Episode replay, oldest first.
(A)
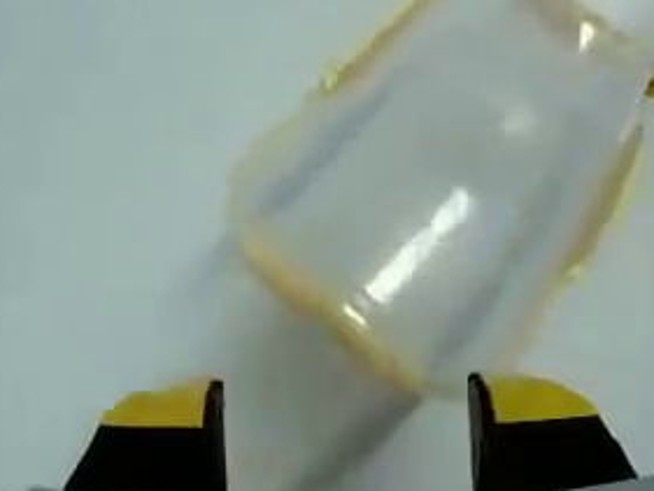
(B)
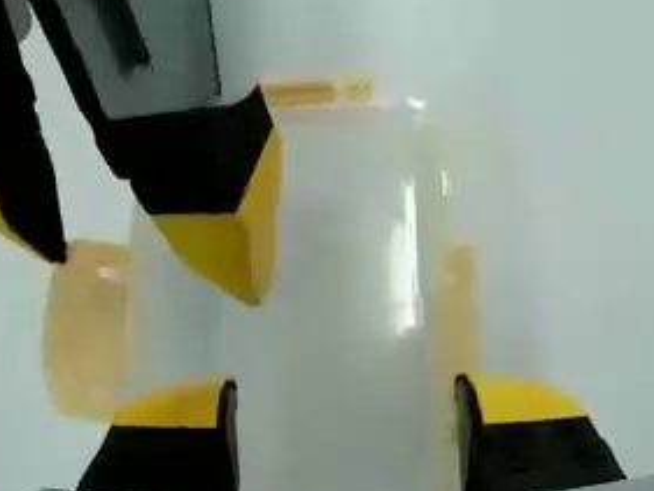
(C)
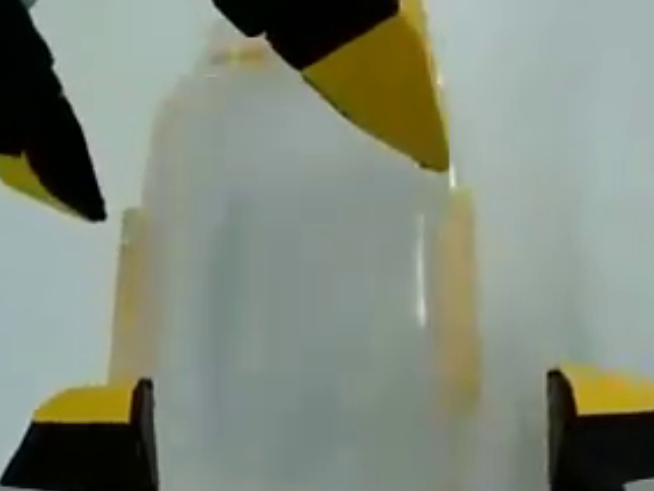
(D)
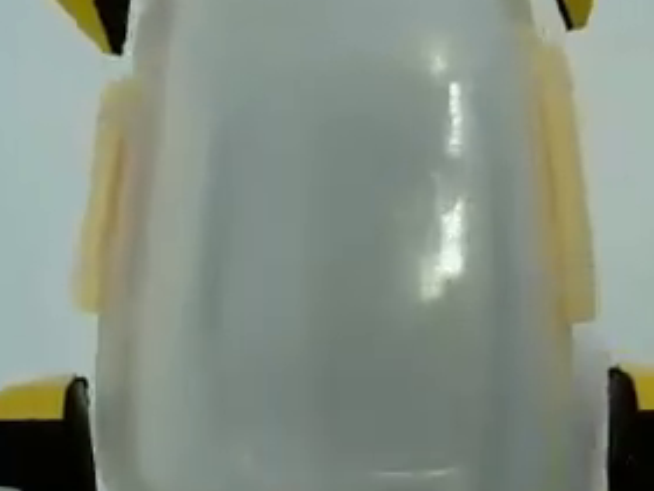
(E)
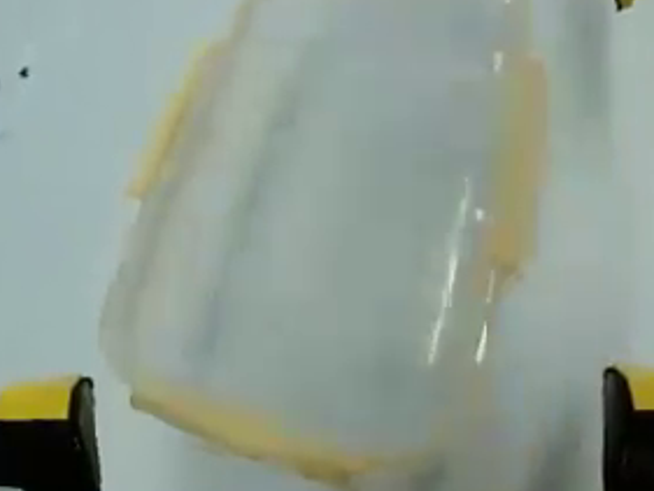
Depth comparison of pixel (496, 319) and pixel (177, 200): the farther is pixel (177, 200).
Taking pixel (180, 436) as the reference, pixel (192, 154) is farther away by 0.04 metres.
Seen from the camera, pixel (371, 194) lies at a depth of 0.20 metres.
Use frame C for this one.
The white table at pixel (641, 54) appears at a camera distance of 0.20 metres.
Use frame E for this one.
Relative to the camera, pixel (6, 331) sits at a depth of 0.23 metres.
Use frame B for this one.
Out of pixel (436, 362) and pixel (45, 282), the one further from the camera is pixel (45, 282).
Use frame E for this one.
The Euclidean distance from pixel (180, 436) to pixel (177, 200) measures 0.11 metres.
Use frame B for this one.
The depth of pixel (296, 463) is 0.20 metres.
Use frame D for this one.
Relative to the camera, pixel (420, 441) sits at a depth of 0.15 metres.
